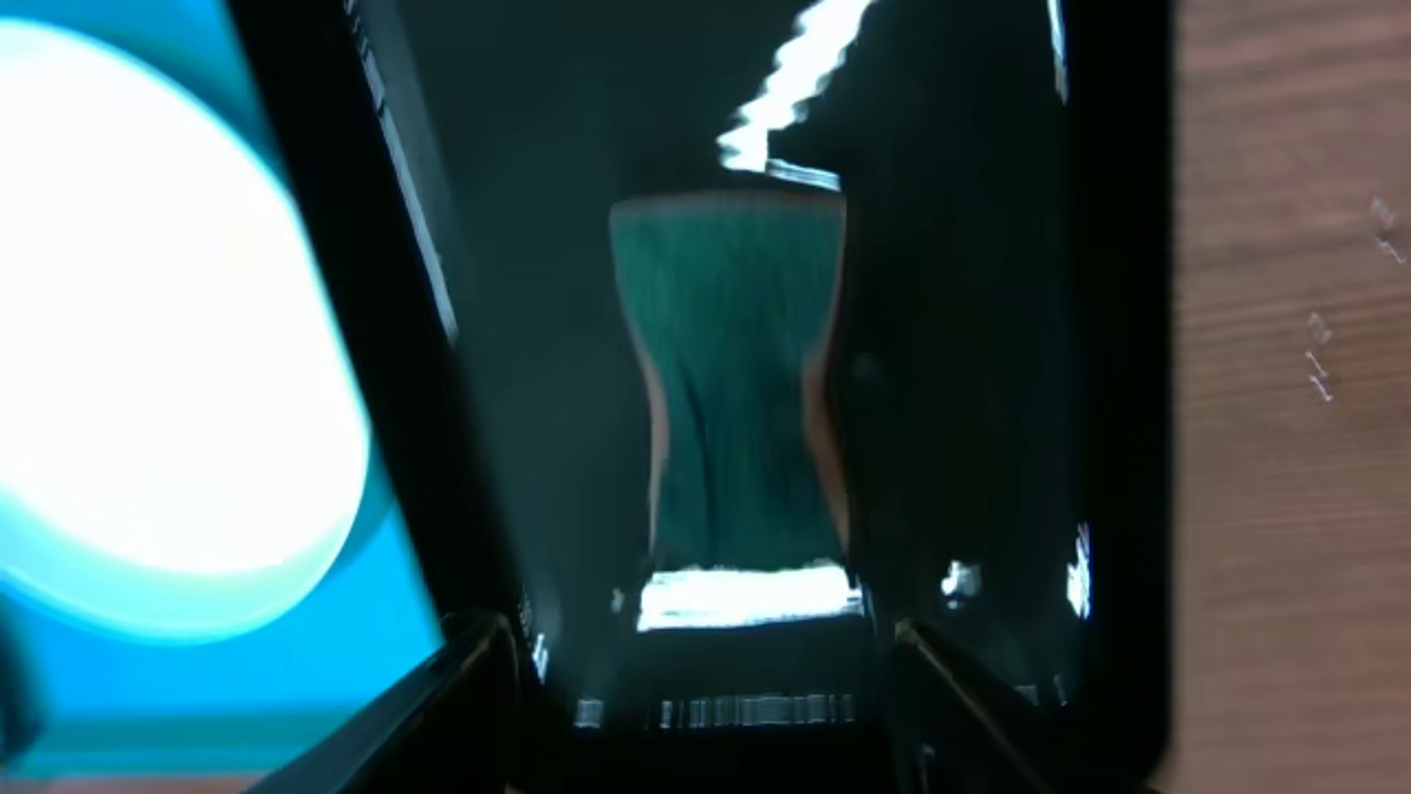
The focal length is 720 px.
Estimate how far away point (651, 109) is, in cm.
18.3
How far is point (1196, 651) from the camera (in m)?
0.210
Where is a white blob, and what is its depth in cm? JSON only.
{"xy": [184, 420], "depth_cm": 23.1}
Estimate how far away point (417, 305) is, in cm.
20.1
